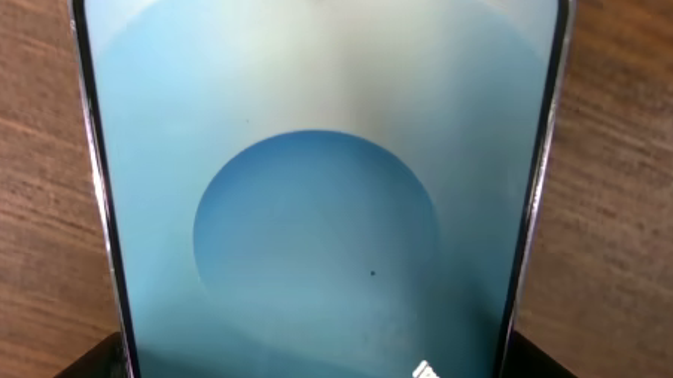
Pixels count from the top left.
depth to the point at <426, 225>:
0.08 m
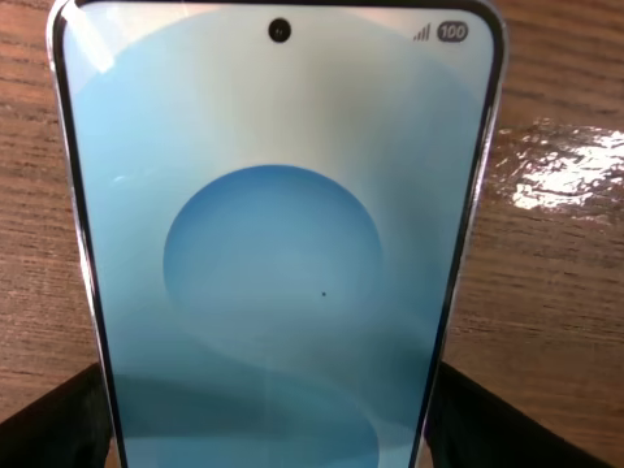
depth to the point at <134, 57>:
0.06 m
